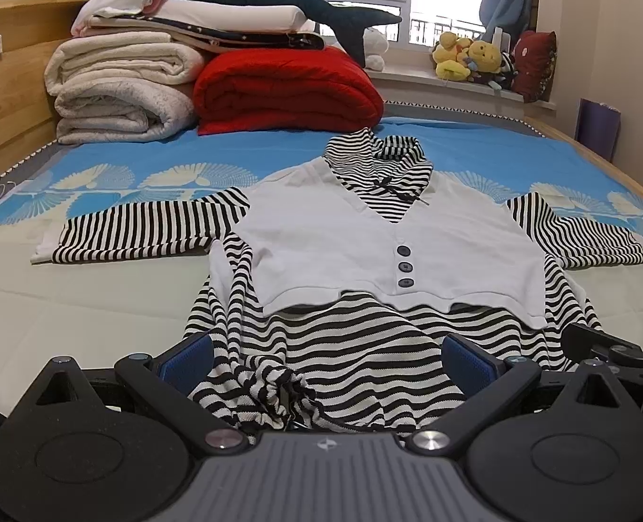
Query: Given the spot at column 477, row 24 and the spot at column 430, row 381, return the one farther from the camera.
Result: The spot at column 477, row 24 is more distant.
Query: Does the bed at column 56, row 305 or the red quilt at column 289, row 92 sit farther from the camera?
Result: Probably the red quilt.
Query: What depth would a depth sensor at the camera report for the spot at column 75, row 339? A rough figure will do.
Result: Maybe 35 centimeters.
